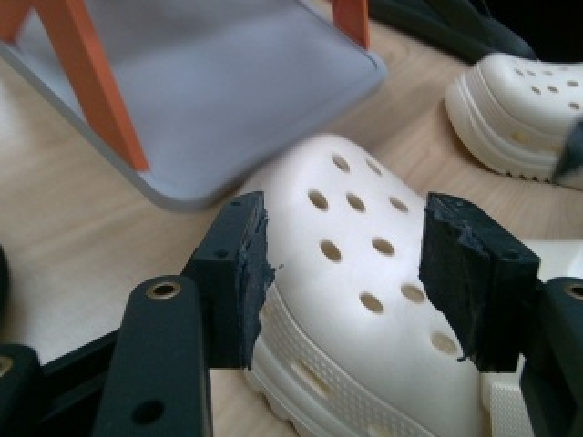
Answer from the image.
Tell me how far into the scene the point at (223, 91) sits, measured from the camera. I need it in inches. The point at (223, 91) sits 10.2 in from the camera.
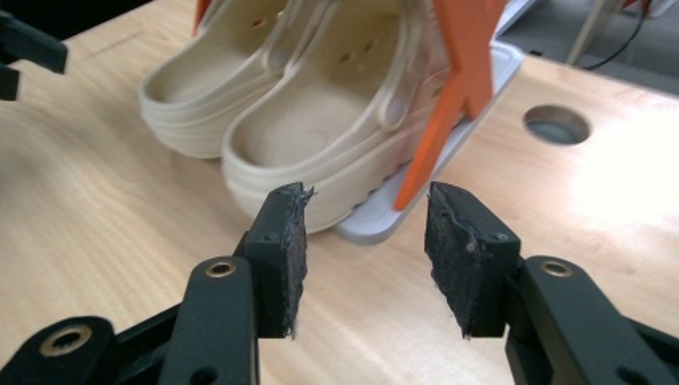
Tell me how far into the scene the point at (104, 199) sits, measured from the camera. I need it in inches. The point at (104, 199) sits 10.8 in from the camera.
